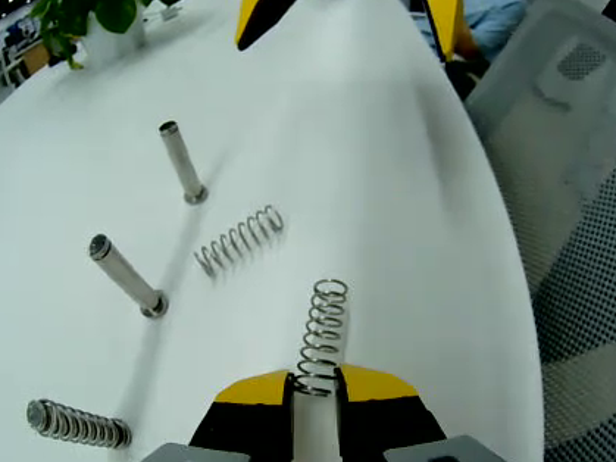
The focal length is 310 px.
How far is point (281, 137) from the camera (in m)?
0.24
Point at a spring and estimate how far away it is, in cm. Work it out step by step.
Position in the image: (330, 293)
Edge pixels: (305, 333), (341, 340)
Apparent size = √((341 − 305)² + (340 − 333)²) = 37 px
True size ≈ 1.8 cm
Distance = focal length × true size / apparent size = 310 × 1.8 / 37 = 15.1 cm
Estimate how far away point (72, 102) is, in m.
0.37
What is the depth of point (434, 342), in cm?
13.7
